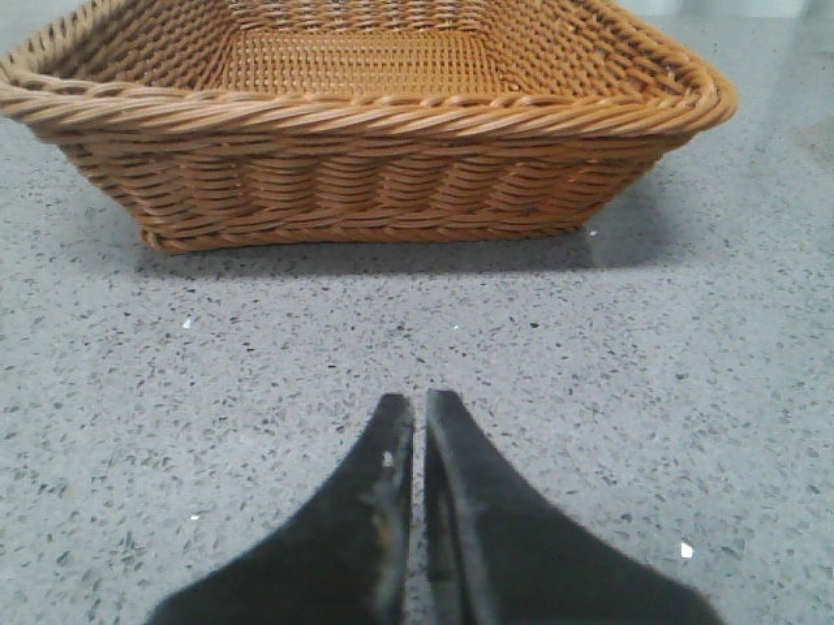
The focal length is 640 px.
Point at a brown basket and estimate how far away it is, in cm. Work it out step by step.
Pixel: (244, 123)
Edges: (29, 126), (713, 126)
Apparent size = 713 − 29 = 684 px
Real size ≈ 20.1 cm
Depth = focal length × real size / apparent size = 640 × 20.1 / 684 = 18.8 cm
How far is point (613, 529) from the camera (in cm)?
15.1
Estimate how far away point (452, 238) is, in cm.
24.5
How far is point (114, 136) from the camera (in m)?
0.18
